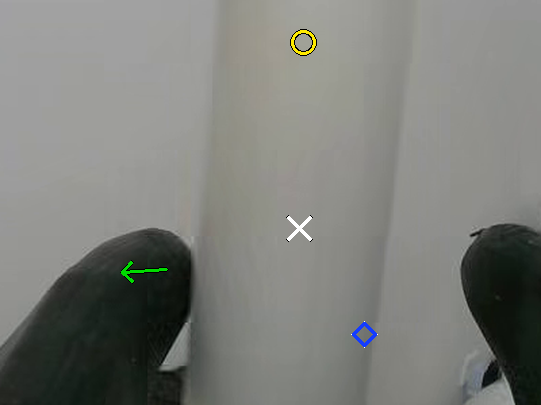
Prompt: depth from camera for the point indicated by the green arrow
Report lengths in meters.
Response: About 0.079 metres.

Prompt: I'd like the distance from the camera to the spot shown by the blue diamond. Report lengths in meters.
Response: About 0.089 metres.

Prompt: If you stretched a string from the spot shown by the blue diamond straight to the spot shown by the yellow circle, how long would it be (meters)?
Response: About 0.046 metres.

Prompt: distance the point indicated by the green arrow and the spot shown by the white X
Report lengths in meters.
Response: About 0.026 metres.

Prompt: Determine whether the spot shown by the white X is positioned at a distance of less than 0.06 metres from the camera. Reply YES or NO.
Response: NO.

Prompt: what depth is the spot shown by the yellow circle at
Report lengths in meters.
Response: About 0.077 metres.

